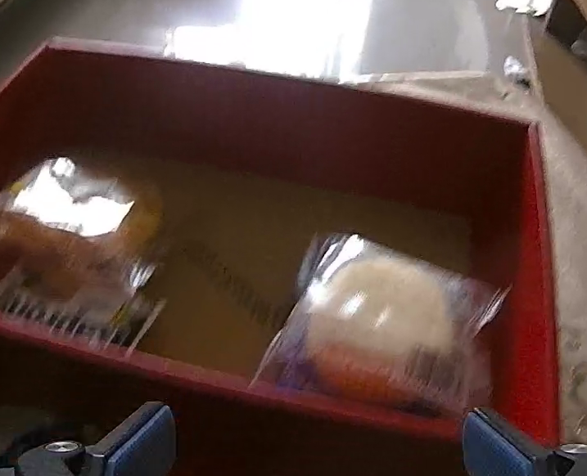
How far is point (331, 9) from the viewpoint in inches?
45.37

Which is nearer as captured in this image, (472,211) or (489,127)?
(489,127)

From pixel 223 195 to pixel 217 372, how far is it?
0.110 meters

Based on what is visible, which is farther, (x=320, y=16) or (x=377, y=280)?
(x=320, y=16)

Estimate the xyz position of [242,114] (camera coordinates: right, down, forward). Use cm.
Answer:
(-2.8, -6.7, 32.6)

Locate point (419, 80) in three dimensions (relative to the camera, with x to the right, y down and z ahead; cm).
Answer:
(9.2, -11.7, 43.6)

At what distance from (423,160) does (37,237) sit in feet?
0.651

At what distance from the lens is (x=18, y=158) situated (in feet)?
1.020

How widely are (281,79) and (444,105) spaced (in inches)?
3.32

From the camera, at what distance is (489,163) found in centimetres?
31.3

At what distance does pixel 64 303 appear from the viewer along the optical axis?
26.4 centimetres

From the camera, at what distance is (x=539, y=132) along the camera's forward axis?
0.291 meters

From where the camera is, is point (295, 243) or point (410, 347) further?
point (295, 243)

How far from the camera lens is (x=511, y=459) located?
9.7cm

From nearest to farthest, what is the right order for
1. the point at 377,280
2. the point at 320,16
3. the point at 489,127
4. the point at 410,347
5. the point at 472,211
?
the point at 410,347 → the point at 377,280 → the point at 489,127 → the point at 472,211 → the point at 320,16

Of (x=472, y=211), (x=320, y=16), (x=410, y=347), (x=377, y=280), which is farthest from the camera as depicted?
(x=320, y=16)

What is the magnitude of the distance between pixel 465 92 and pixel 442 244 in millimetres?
160

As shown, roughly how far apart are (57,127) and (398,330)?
0.238 metres

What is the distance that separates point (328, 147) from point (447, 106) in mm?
68

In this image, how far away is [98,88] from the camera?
13.06 inches

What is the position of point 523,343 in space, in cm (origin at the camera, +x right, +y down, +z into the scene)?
(9.1, 4.1, 22.9)

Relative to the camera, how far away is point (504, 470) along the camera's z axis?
0.100 metres

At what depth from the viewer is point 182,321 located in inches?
11.12
